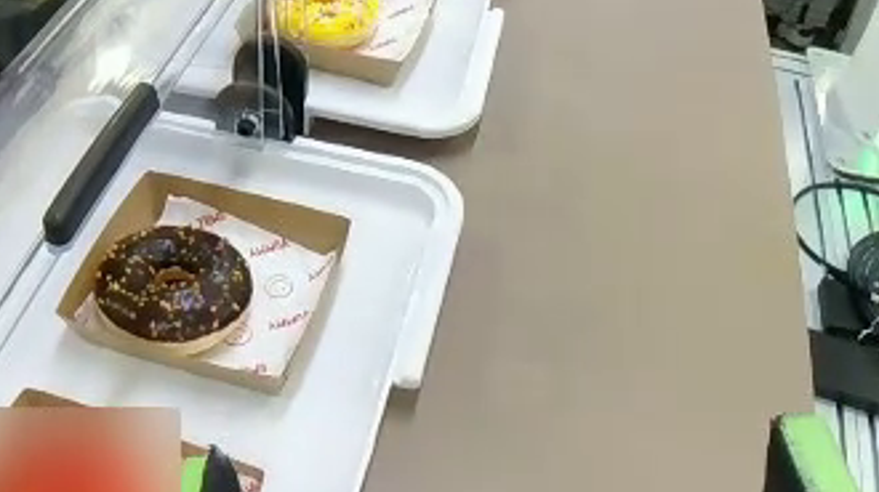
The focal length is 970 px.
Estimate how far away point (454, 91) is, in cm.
74.3
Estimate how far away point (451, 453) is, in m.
0.52
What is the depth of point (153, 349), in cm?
51.2
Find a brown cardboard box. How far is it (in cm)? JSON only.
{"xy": [334, 62], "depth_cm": 73.7}
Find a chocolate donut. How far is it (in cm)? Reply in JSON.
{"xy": [174, 288], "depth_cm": 54.2}
